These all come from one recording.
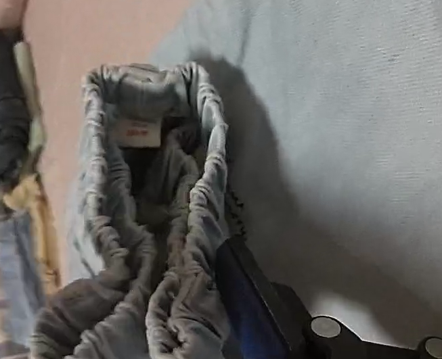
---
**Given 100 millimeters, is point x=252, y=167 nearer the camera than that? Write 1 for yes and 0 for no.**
0

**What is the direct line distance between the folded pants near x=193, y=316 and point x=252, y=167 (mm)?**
63 millimeters

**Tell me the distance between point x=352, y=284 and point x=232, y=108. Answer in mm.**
78 millimeters

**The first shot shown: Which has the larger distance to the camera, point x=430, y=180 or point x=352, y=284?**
point x=352, y=284

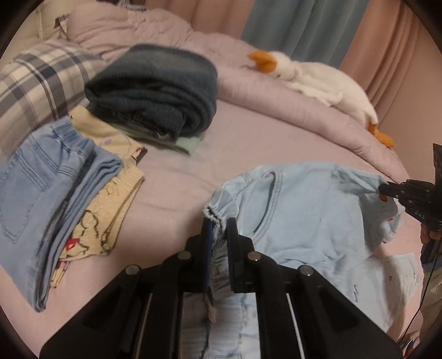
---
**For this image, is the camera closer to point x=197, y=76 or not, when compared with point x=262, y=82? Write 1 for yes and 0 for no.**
1

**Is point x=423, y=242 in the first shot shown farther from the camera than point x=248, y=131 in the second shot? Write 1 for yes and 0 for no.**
0

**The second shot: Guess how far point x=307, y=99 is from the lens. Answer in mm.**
425 millimeters

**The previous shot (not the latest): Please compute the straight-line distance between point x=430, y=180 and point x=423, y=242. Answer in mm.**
16 millimeters

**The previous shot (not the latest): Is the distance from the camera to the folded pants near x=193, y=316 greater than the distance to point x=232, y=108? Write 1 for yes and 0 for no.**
0

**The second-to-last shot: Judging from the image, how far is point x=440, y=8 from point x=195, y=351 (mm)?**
103 millimeters

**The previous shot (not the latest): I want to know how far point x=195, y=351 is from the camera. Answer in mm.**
105 millimeters

